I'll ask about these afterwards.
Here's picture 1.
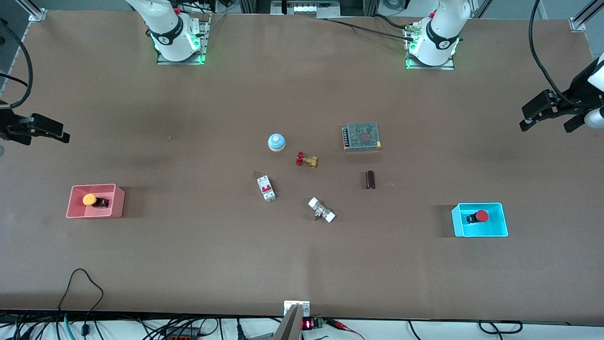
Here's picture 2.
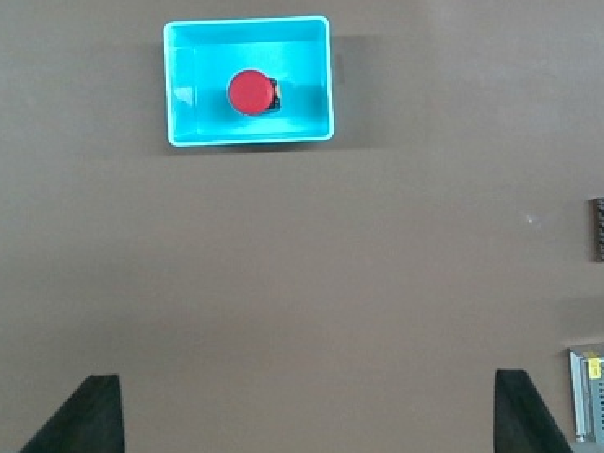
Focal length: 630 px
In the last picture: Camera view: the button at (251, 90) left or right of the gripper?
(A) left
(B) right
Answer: A
